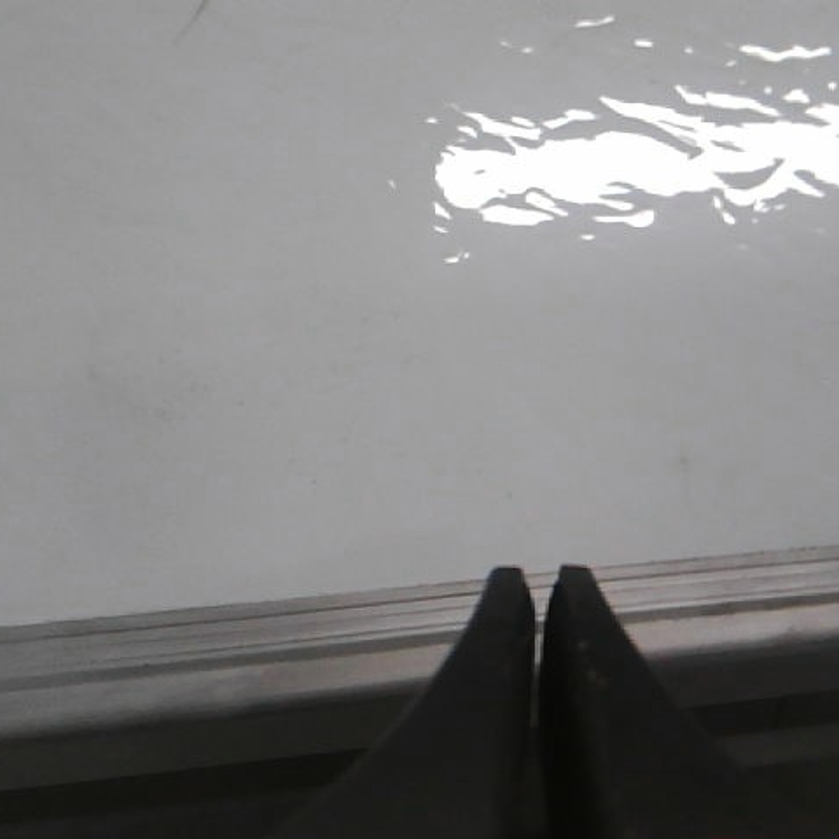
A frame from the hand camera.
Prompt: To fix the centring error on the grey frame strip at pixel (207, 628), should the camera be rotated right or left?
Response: left

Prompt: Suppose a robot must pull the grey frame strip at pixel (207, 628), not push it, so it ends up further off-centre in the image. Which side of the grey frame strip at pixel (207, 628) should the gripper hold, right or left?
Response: left

